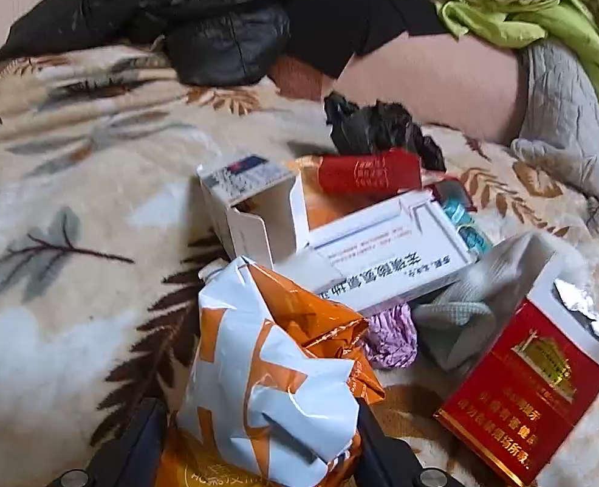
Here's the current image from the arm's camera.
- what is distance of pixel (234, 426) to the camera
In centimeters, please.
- 7.0 cm
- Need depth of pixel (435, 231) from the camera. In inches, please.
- 6.6 in
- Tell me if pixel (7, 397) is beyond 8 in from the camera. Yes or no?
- No
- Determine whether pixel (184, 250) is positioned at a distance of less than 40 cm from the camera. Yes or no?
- Yes
